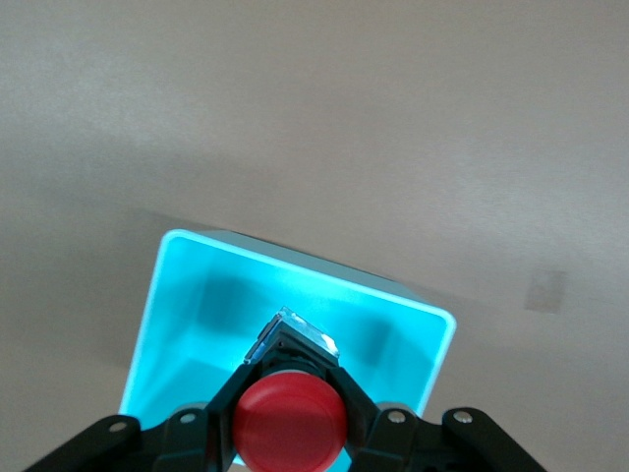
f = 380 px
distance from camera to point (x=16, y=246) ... 9.7 inches
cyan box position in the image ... (x=188, y=294)
